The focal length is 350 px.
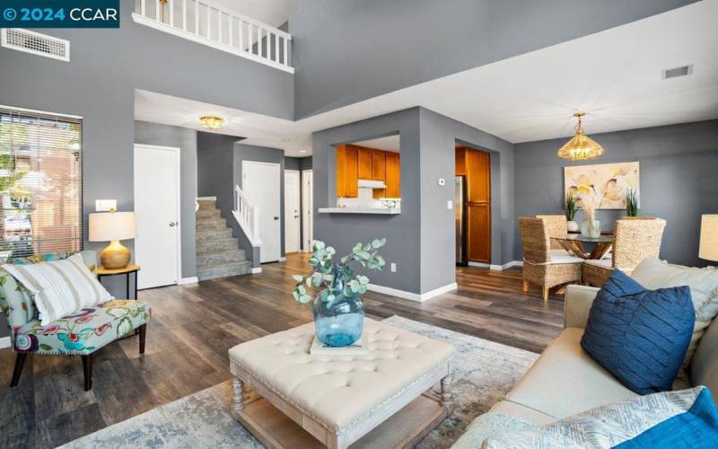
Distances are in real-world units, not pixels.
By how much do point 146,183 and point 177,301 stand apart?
73.5 inches

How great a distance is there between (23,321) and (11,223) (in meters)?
1.31

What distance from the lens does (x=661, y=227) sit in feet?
12.5

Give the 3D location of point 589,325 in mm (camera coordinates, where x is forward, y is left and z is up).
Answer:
(1675, -1096, -481)

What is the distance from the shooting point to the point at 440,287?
4.77 metres

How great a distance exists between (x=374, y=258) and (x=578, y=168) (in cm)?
578

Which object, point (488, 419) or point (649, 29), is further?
point (649, 29)

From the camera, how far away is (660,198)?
5418 mm

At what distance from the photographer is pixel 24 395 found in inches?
89.0

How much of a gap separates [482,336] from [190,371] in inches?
96.6

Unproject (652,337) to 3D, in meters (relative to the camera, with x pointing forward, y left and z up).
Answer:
(1.35, -1.12, -0.43)

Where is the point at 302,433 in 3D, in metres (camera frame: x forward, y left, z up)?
(1.76, 0.29, -1.05)

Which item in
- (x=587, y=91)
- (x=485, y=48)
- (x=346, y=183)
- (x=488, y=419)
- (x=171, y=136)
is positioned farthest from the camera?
(x=346, y=183)

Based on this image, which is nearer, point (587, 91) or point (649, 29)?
point (649, 29)

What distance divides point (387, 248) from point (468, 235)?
2.92m

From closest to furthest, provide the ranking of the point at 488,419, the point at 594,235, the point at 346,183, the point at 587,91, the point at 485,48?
the point at 488,419 → the point at 485,48 → the point at 587,91 → the point at 594,235 → the point at 346,183

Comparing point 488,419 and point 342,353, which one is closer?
point 488,419

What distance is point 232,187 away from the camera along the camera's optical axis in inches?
271

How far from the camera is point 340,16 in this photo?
4422mm

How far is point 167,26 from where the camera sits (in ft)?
12.7

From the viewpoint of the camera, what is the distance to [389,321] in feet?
12.0

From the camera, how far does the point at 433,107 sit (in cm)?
442

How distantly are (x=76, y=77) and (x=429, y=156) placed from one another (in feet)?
12.6
